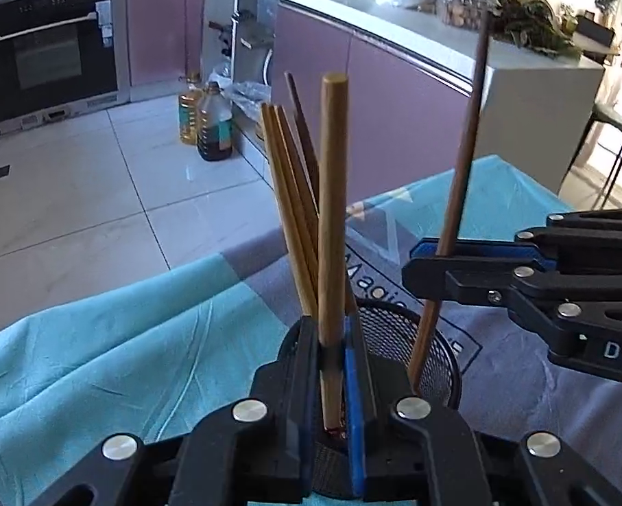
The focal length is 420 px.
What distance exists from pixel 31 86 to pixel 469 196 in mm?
2291

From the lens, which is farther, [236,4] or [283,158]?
[236,4]

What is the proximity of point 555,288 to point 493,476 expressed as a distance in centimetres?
8.3

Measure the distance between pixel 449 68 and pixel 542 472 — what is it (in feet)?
2.728

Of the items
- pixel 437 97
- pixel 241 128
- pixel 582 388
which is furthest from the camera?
pixel 241 128

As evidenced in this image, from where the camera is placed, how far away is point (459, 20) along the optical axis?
0.896 m

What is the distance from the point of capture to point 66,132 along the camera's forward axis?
6.325ft

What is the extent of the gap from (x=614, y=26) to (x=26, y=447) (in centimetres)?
723.5

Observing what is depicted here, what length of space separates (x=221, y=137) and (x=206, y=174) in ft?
0.599

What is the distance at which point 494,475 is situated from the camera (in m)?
0.067

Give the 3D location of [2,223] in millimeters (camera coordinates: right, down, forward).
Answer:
(-1278, -94, 1401)

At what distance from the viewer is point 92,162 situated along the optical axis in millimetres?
1762

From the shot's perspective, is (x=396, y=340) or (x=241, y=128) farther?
(x=241, y=128)

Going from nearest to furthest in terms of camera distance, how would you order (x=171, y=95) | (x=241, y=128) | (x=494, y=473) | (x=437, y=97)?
(x=494, y=473), (x=437, y=97), (x=241, y=128), (x=171, y=95)

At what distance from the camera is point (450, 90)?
0.771 metres

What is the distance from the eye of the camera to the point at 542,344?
1.090ft

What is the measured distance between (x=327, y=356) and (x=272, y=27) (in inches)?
63.43

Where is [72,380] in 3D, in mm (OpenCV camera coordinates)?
(-171, 94, 259)

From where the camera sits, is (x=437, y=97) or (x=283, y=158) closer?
(x=283, y=158)

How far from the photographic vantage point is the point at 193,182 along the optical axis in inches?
67.82

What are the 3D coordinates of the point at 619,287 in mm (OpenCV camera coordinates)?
(105, 14, 116)

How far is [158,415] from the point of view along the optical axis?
0.262 metres

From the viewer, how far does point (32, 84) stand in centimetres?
177.6
